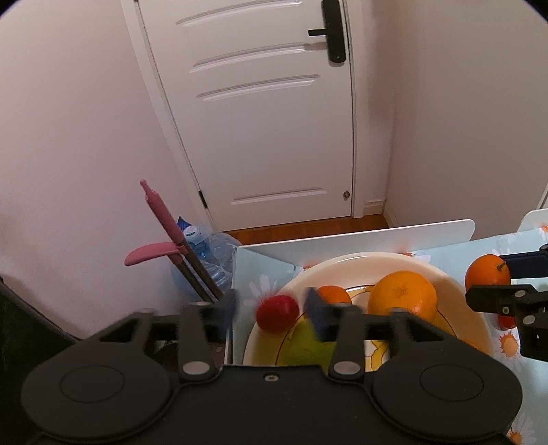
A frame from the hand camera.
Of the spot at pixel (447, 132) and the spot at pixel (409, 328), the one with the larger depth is the spot at pixel (447, 132).
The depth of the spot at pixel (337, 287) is 0.209 meters.
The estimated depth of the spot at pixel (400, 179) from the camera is 1.058 meters.
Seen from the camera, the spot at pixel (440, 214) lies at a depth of 0.749 meters.
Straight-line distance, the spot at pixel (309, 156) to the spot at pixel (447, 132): 0.645 meters.
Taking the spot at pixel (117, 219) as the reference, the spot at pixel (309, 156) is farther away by 0.440 meters.
